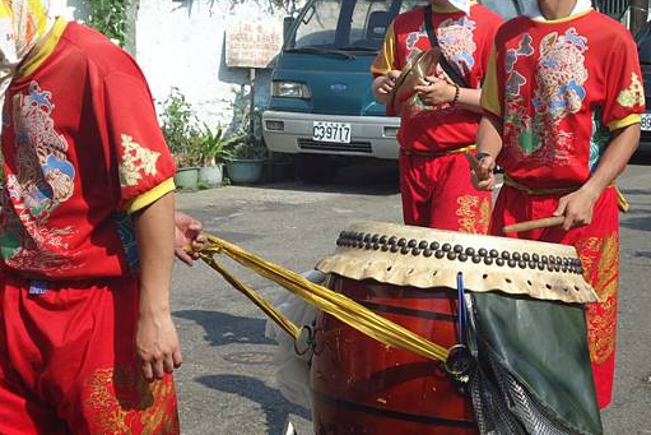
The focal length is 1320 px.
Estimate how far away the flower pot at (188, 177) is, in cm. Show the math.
Edges: (174, 178), (198, 178)
Actual span ≈ 22.9 cm
Span in pixels = 198 − 174 = 24 px
Depth = focal length × actual span ÷ span in pixels = 1320 × 22.9 ÷ 24 = 1259.5 cm
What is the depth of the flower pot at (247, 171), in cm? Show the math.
Edges: (226, 171), (262, 171)
Actual span ≈ 35.7 cm
Span in pixels = 262 − 226 = 36 px
Depth = focal length × actual span ÷ span in pixels = 1320 × 35.7 ÷ 36 = 1309.0 cm
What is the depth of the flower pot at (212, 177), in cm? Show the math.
Edges: (198, 176), (223, 176)
Actual span ≈ 24.5 cm
Span in pixels = 223 − 198 = 25 px
Depth = focal length × actual span ÷ span in pixels = 1320 × 24.5 ÷ 25 = 1293.6 cm
